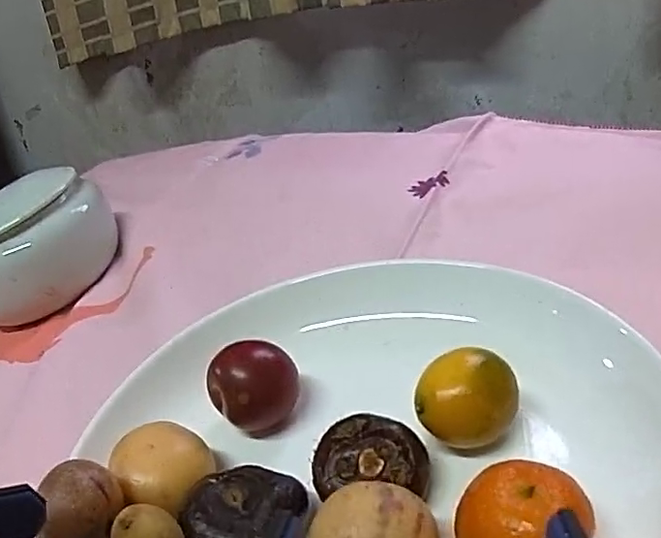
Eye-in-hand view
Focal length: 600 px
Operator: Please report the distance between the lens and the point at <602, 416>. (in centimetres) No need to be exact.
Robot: 21
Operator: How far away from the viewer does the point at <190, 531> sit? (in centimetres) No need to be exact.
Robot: 19
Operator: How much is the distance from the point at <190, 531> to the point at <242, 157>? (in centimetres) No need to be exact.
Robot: 41
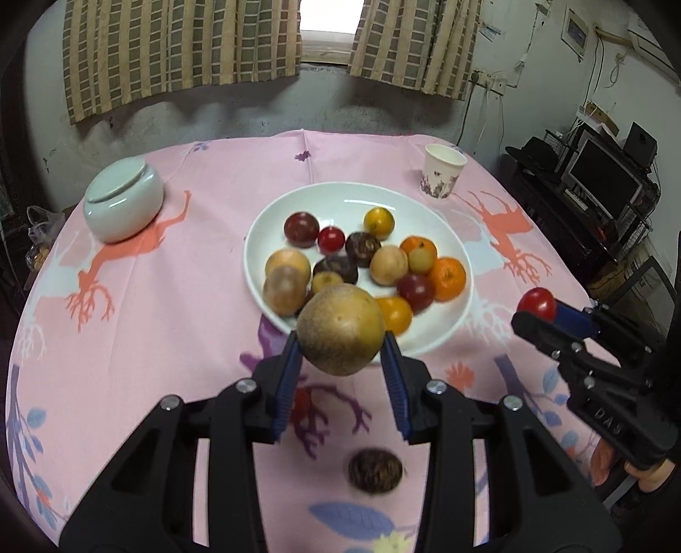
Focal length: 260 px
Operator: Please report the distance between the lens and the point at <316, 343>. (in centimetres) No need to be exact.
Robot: 10
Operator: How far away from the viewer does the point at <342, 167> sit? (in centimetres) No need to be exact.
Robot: 42
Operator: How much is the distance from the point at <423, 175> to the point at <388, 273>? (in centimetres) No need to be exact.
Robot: 23
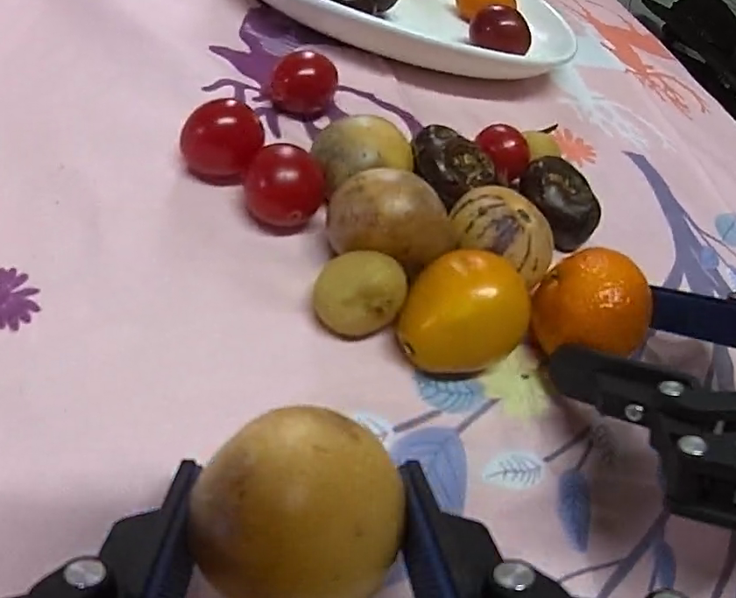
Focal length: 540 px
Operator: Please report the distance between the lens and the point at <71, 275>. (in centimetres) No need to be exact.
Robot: 16
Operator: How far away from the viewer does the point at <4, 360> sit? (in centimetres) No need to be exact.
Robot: 13
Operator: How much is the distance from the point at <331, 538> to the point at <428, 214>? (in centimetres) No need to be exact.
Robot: 11
